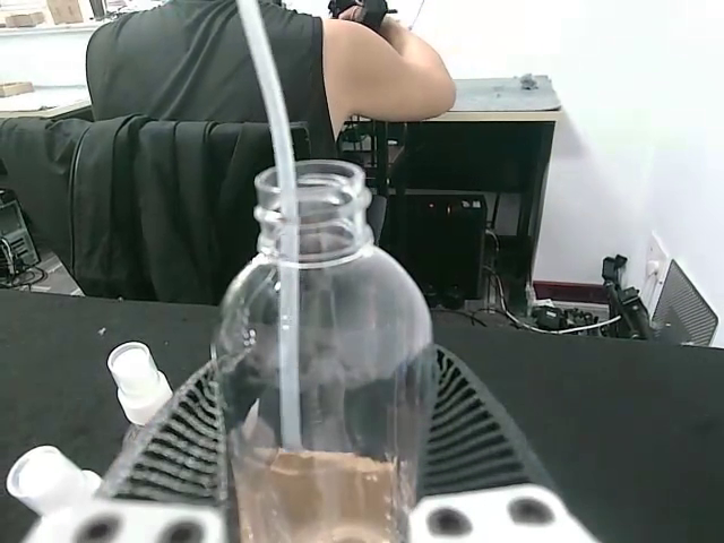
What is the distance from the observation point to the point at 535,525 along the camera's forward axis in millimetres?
74

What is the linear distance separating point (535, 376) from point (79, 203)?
52.4 centimetres

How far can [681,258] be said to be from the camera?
1188 millimetres

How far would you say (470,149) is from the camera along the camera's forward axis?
1.627m

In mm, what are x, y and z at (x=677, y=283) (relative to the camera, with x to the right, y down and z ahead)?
(736, 40, 1180)

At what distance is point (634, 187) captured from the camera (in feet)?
5.118

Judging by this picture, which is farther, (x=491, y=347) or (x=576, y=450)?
(x=491, y=347)

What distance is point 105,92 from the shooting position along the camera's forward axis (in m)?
0.673

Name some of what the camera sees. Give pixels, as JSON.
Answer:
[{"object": "dip tube", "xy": [276, 227]}, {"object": "upright clear bottle", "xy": [328, 338]}]

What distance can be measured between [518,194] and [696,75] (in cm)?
58.4

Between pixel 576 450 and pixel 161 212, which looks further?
pixel 161 212

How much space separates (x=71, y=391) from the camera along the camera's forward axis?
0.414 m

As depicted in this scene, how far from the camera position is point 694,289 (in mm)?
1093

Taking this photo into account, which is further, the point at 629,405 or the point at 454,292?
the point at 454,292

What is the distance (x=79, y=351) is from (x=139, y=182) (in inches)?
8.56

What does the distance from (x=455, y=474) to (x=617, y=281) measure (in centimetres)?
169.6

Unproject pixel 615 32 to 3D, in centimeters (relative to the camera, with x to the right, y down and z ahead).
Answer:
(72.7, -65.4, 143.8)

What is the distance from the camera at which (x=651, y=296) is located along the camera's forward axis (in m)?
1.337
